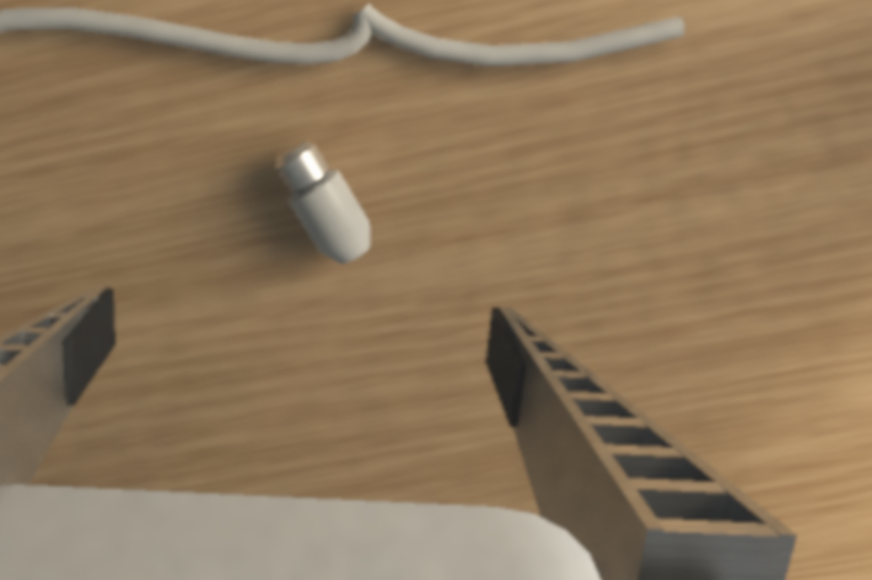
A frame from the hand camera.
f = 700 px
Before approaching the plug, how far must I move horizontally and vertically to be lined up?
3 mm right; 11 mm up.
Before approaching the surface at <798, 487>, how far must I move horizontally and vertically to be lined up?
188 mm right; 110 mm down.
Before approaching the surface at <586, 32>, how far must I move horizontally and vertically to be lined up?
89 mm right; 65 mm up.
